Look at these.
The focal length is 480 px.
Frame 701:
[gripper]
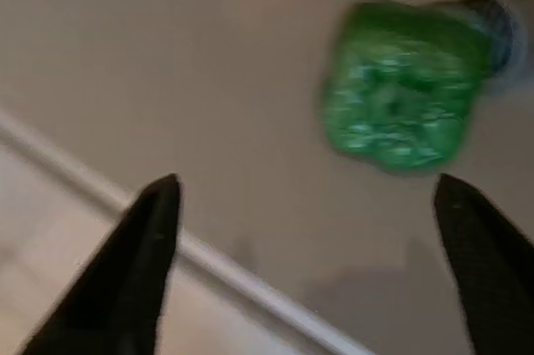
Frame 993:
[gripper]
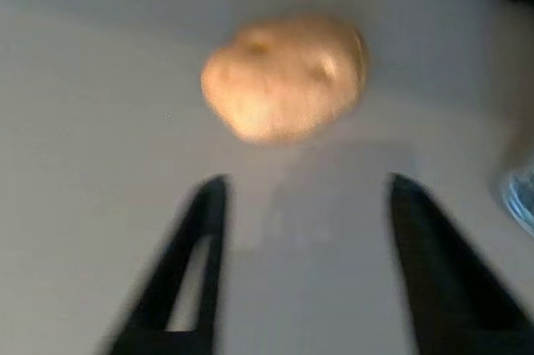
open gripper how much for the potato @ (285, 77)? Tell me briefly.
Just about 8.9 centimeters.

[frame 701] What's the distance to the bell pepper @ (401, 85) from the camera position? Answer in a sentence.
The camera is 21.7 centimeters from the bell pepper @ (401, 85).

